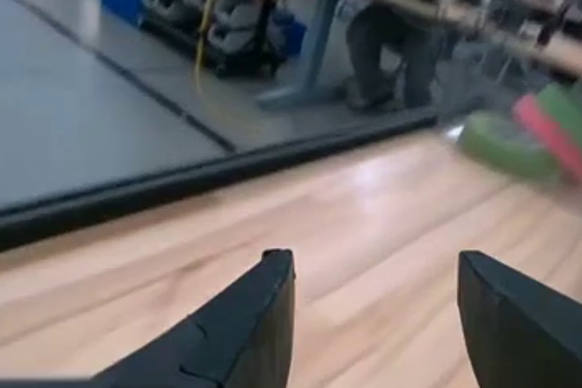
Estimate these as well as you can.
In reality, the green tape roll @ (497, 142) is 0.054 metres wide.
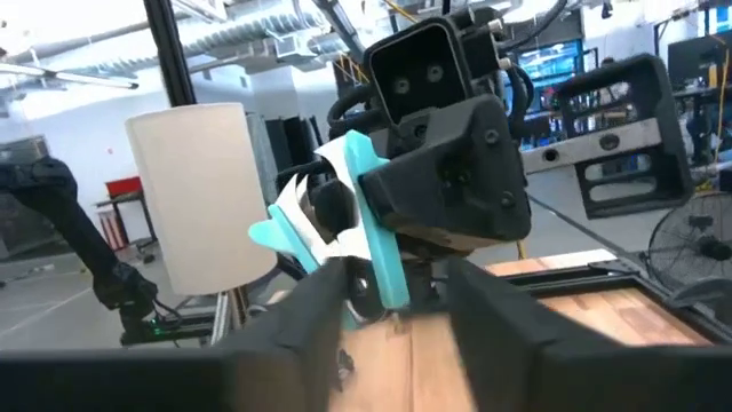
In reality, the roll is 0.147 metres wide.
